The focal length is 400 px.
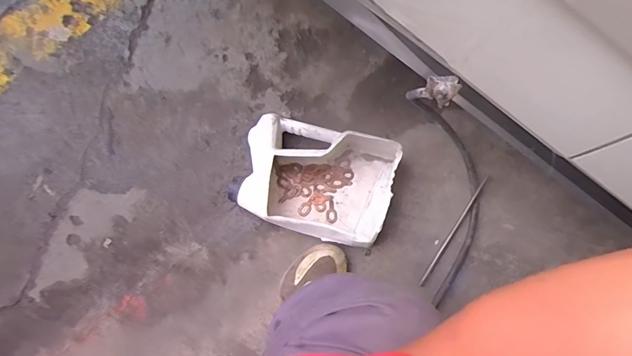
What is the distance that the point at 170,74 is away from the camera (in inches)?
33.65

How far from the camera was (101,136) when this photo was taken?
820 mm

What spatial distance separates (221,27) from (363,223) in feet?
1.680

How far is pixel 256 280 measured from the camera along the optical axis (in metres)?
0.783

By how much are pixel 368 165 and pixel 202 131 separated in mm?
348

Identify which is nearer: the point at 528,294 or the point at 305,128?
the point at 528,294

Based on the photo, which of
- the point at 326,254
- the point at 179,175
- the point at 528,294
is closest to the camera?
the point at 528,294

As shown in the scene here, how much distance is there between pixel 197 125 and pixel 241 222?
8.80 inches

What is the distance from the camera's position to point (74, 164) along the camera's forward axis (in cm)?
81.6

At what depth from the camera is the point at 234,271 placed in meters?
0.795

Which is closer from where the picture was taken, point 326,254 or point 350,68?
point 326,254

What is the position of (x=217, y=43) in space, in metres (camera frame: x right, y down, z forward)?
(-0.210, -0.288, 0.852)

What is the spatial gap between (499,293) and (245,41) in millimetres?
787

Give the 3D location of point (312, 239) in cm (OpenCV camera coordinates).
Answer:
(-0.7, 12.1, 78.1)

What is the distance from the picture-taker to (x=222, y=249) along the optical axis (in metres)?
0.798

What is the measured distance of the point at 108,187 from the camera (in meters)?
0.795

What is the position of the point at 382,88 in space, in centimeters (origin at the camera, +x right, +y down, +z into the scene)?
(14.3, -19.3, 85.4)

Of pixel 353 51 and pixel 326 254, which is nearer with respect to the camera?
pixel 326 254

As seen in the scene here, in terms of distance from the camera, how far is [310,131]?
78.2 centimetres

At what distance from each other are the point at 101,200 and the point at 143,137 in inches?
5.93

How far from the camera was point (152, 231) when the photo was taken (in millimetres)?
802

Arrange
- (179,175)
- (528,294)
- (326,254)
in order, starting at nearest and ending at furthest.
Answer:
(528,294)
(326,254)
(179,175)

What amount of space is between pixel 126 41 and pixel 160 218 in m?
0.398
